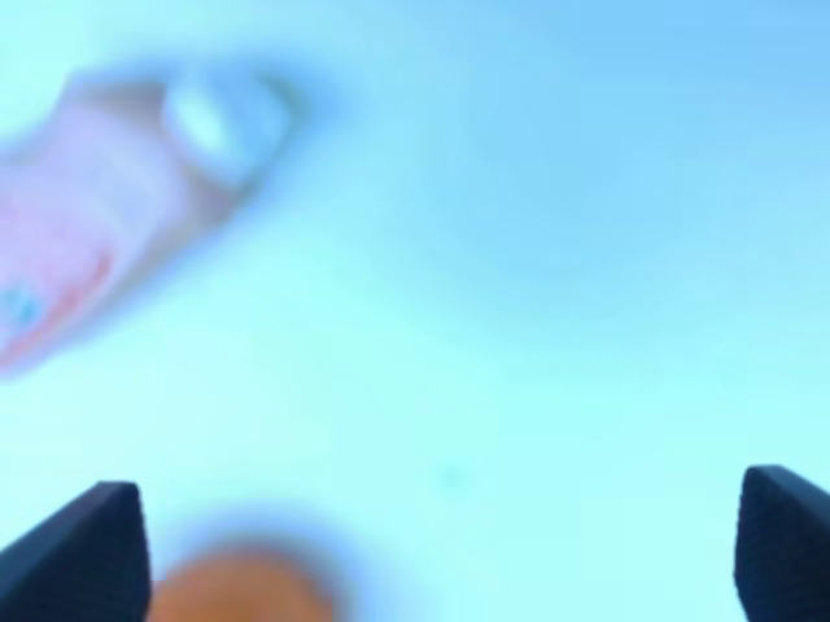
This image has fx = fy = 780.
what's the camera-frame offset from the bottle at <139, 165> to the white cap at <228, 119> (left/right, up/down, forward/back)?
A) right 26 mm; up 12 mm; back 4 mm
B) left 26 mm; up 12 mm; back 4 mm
A)
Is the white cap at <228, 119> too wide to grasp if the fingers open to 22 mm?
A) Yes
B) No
A)
